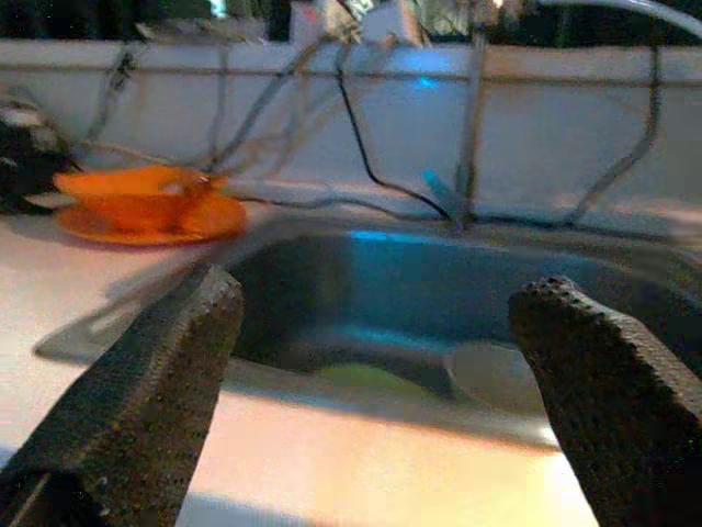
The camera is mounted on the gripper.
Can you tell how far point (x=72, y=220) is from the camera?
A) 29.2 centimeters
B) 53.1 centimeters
B

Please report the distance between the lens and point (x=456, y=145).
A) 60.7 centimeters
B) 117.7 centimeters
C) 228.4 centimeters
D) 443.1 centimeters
A

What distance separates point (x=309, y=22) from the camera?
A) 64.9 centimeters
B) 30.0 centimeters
A

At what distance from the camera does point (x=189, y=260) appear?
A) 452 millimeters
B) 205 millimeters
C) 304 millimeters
A

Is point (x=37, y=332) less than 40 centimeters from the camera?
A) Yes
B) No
A

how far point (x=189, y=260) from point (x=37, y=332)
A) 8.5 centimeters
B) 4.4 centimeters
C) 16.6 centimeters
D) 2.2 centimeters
C

